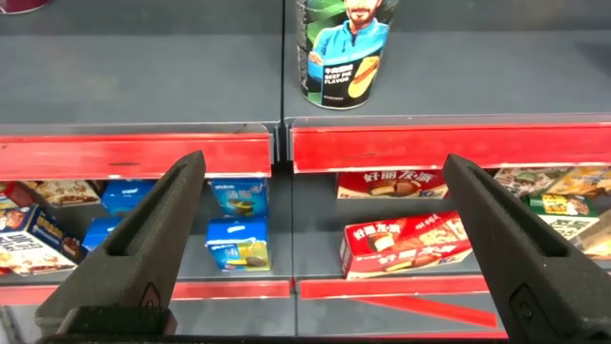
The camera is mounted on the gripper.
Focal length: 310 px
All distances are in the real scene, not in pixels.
A straight line from pixel 464,249 to pixel 387,78 would be 41.3 cm long.
A straight line from pixel 300,145 to pixel 509,235 would be 20.7 cm long.
A straight line from pixel 120,250 to pixel 547,27 would be 47.7 cm long.
